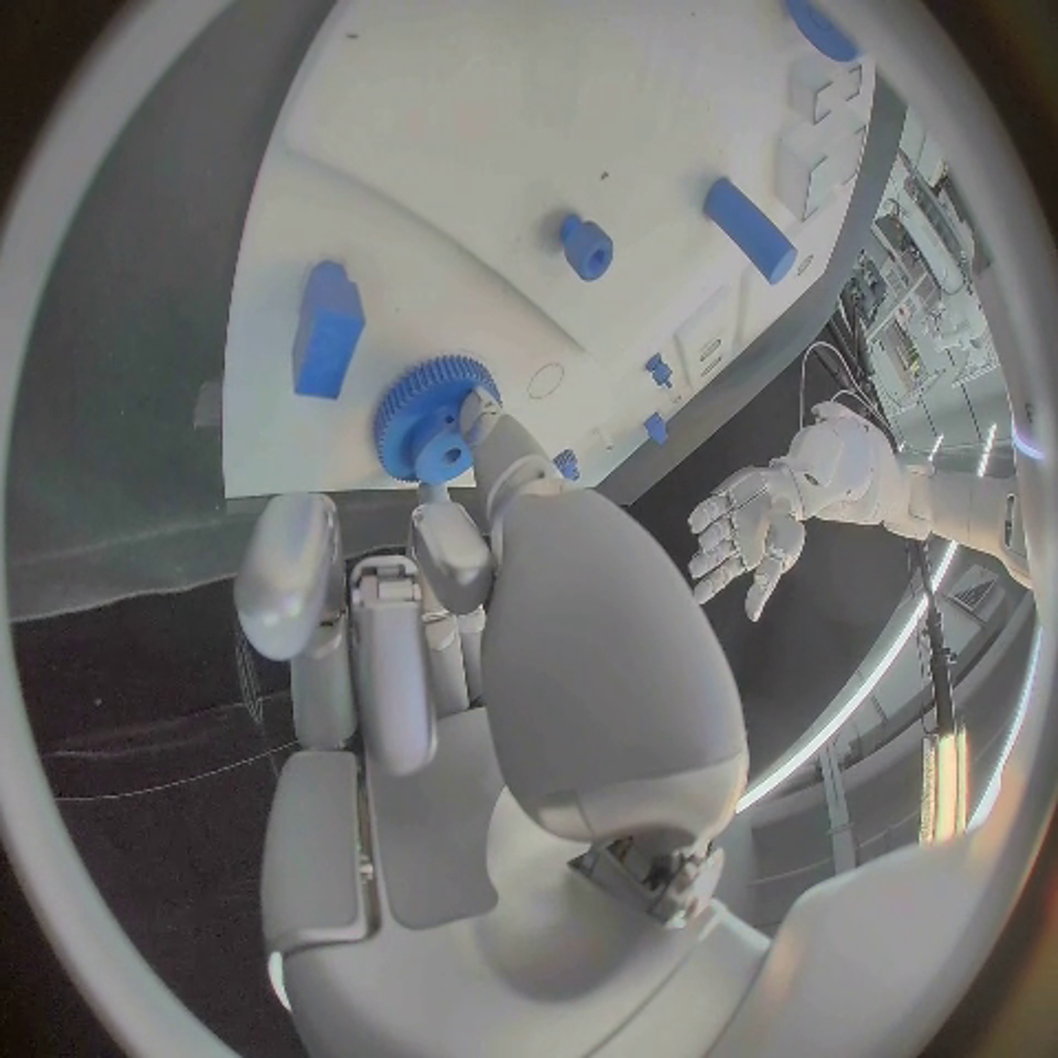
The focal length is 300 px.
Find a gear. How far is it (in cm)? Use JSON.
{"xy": [433, 426], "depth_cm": 11.5}
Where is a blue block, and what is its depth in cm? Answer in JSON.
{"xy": [327, 329], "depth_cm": 5.2}
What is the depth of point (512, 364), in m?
0.134
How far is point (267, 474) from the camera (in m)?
0.104
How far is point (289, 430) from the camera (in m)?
0.096
